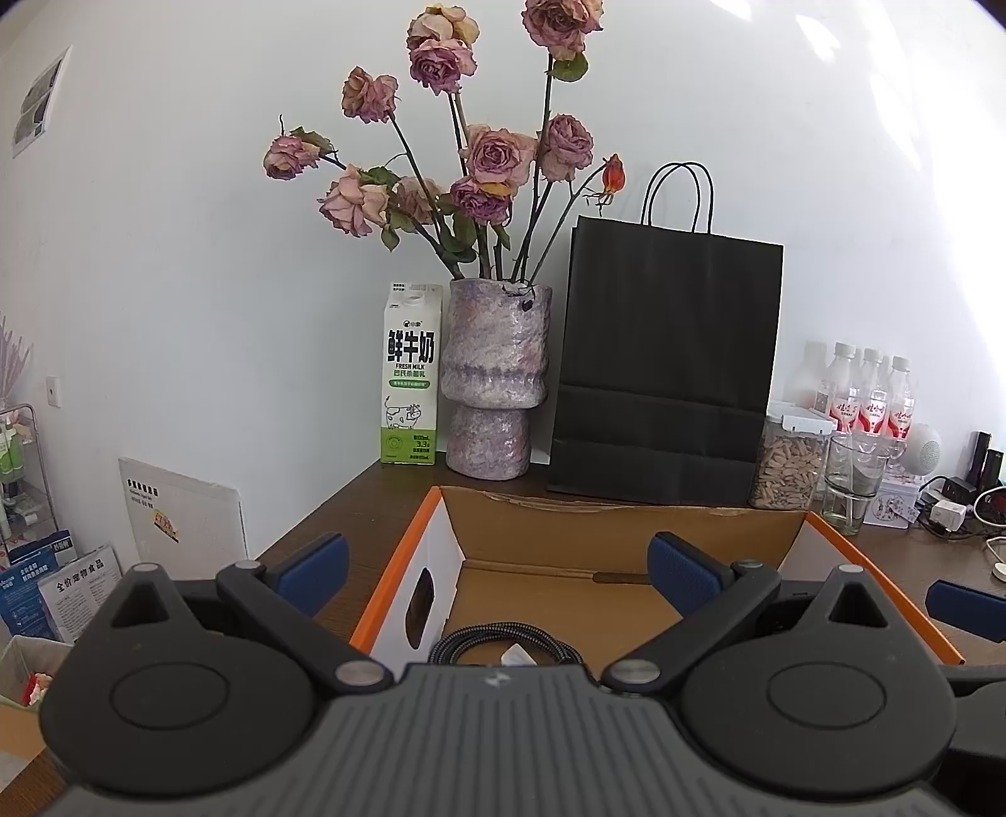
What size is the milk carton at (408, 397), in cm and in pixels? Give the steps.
Real span ≈ 23.4 cm
Endpoints: (406, 462), (414, 283)
Apparent span = √((414 - 406)² + (462 - 283)²) = 179 px
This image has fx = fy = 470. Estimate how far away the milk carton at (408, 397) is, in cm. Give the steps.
Depth = focal length × real span / apparent span = 470 × 23.4 / 179 = 61.4 cm
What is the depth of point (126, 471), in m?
0.87
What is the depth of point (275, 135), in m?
0.63
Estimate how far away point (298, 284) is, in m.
0.69
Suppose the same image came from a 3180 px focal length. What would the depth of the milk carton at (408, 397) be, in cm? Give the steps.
Depth = focal length × real span / apparent span = 3180 × 23.4 / 179 = 415.7 cm
